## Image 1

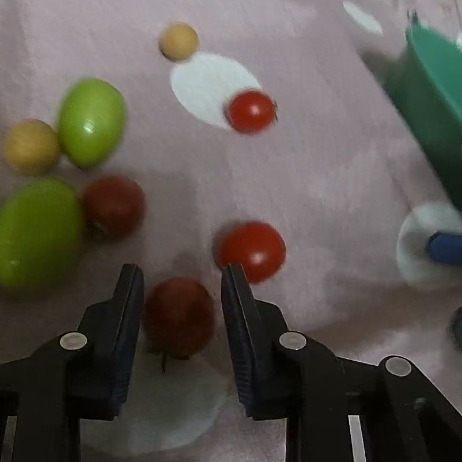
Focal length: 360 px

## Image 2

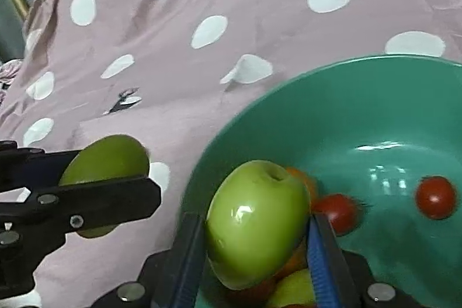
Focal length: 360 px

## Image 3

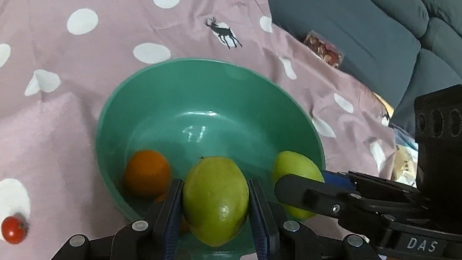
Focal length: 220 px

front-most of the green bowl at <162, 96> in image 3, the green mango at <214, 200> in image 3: The green mango.
